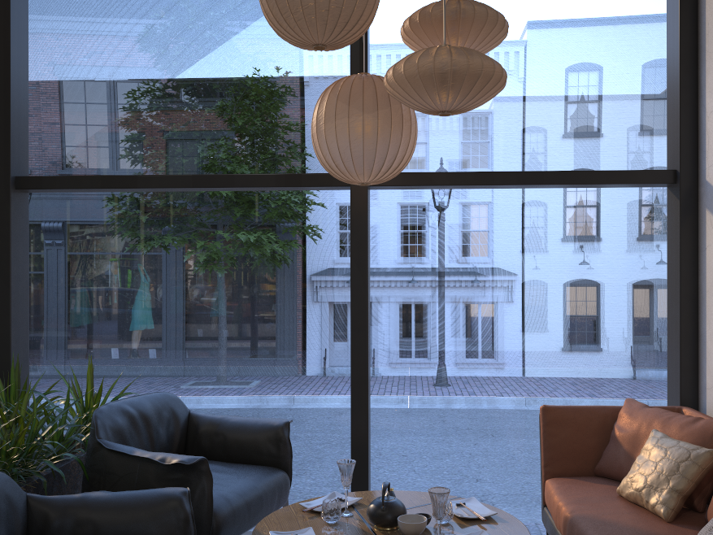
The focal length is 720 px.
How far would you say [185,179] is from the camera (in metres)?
4.19

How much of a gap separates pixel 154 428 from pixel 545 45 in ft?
10.0

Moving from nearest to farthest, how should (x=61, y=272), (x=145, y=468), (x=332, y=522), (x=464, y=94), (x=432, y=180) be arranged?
(x=464, y=94) → (x=332, y=522) → (x=145, y=468) → (x=432, y=180) → (x=61, y=272)

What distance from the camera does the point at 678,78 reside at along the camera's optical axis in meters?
3.96

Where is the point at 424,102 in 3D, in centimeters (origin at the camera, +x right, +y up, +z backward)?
(25, 61, -269)

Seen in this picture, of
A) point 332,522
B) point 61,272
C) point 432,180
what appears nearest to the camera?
point 332,522

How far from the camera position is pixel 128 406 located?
3657mm

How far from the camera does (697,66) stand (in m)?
3.94

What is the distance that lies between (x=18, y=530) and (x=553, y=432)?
101 inches

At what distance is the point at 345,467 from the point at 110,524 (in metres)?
0.94

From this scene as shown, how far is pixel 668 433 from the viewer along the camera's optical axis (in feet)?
11.0

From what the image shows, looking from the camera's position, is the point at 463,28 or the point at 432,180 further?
the point at 432,180

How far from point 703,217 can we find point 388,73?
215 cm

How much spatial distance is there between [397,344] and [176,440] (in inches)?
53.3

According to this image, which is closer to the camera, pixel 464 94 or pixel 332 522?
pixel 464 94

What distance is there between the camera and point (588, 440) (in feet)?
12.4

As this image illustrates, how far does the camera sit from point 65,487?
11.4 ft

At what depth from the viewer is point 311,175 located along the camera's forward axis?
13.6 ft

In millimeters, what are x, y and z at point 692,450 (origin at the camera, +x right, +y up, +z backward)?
(1459, -797, -3084)

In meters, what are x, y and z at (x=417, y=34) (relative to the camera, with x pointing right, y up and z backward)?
(0.26, 0.98, -3.06)

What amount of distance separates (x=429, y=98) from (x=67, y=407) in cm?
227

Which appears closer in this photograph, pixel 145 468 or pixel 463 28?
pixel 463 28

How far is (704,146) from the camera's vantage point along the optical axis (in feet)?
12.6
